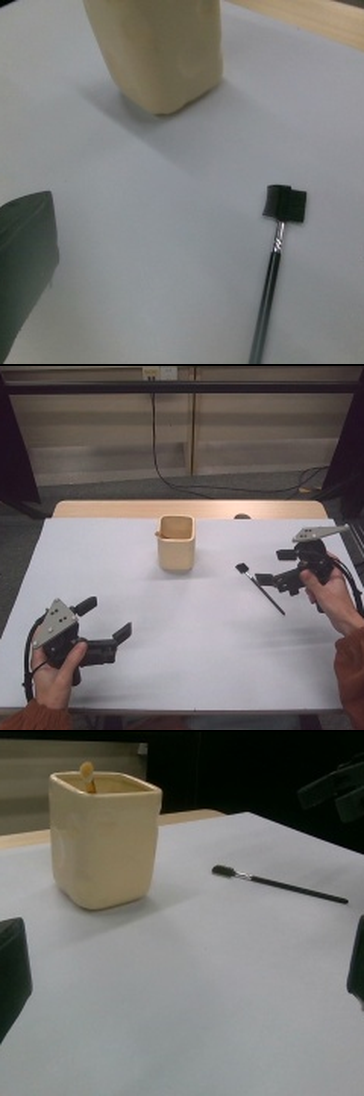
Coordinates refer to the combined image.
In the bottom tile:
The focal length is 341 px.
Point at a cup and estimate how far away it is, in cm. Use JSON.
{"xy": [104, 838], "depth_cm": 27.7}
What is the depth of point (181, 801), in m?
1.56
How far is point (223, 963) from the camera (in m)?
0.28
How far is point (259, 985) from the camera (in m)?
0.26
